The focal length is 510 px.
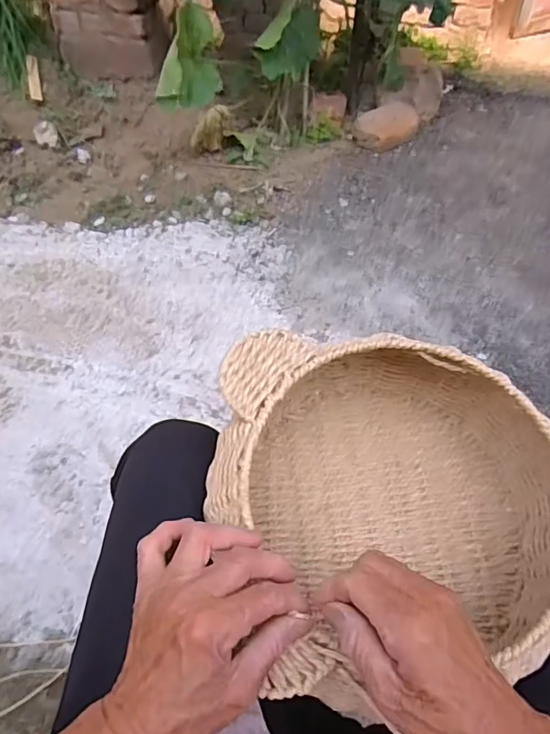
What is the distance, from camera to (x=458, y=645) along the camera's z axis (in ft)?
0.836

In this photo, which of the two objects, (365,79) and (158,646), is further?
(365,79)

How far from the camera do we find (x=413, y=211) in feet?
4.875

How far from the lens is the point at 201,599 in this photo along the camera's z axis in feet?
0.939

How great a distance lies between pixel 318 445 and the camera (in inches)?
20.21

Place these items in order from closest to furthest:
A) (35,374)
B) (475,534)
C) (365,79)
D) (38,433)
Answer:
(475,534), (38,433), (35,374), (365,79)

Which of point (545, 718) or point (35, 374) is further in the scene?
point (35, 374)

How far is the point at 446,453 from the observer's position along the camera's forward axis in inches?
20.37

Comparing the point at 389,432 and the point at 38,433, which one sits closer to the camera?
the point at 389,432

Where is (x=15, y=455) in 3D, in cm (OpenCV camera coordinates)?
(-50.8, 17.6, 100.1)

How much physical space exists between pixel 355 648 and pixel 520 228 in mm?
1444

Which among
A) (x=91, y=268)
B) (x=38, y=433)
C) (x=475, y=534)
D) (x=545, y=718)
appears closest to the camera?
(x=545, y=718)

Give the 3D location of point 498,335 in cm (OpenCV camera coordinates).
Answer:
(52.5, -7.0, 120.3)

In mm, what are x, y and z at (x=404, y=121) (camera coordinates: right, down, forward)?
(412, -772, 1692)

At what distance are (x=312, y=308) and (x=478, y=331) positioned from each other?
0.395 metres

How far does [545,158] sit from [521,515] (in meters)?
1.577

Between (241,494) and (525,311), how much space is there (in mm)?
1117

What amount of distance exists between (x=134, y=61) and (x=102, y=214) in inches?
31.55

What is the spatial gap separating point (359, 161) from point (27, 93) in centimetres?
133.9

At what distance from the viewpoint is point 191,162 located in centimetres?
167.0

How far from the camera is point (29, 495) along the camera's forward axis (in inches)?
37.43

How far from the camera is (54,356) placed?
116.8 cm

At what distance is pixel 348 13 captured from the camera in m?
2.007
